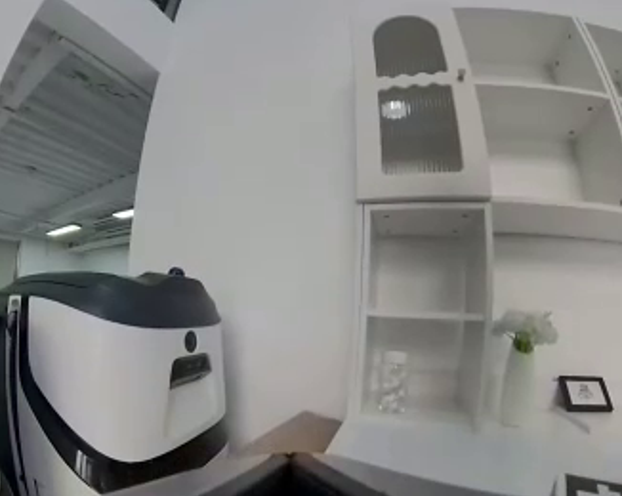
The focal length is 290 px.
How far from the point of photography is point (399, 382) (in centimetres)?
59.9

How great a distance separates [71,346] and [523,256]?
1.146 m

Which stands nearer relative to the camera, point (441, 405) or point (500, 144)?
point (441, 405)

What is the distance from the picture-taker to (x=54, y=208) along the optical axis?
3.708 meters

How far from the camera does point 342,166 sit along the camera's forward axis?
38.27 inches

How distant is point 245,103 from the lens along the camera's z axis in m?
1.196

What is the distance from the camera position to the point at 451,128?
645mm

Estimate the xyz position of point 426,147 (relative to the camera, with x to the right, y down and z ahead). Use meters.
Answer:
(0.263, -0.237, 0.654)

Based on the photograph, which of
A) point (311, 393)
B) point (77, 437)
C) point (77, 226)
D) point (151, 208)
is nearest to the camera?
point (77, 437)

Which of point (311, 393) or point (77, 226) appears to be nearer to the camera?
point (311, 393)

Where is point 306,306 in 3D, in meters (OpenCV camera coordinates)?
(-0.015, 0.184, 0.906)

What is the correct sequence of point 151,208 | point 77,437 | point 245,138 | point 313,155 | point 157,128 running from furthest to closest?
point 157,128 → point 151,208 → point 245,138 → point 313,155 → point 77,437

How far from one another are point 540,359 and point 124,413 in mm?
1059

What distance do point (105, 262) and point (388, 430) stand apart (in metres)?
5.605

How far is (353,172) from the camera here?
37.54 inches

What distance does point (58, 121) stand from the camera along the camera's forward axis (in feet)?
6.564

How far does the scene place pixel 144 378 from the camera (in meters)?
0.480

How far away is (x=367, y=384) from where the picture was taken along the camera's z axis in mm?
616

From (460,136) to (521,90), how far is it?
257 millimetres

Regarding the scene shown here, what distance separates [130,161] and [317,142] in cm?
276.1

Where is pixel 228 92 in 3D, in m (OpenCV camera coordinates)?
(-0.359, -0.717, 1.256)

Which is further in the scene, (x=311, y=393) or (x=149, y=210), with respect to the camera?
(x=149, y=210)

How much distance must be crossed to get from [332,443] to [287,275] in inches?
23.29
